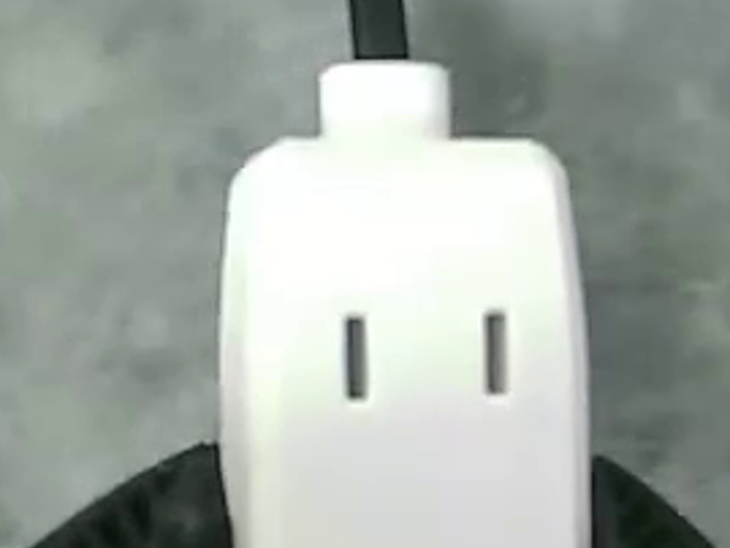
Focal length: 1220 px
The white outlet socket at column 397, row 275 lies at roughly 4.1 in from the camera.
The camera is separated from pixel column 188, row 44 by 5.0 in.
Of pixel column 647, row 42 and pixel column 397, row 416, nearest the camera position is pixel column 397, row 416.
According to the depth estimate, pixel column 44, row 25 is 5.0 in from the camera.
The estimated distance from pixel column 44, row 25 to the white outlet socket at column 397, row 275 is 2.0 in.
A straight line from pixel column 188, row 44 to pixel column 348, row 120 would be 1.1 in long.
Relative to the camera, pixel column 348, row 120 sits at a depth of 4.3 in.
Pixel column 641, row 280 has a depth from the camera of 5.3 in.
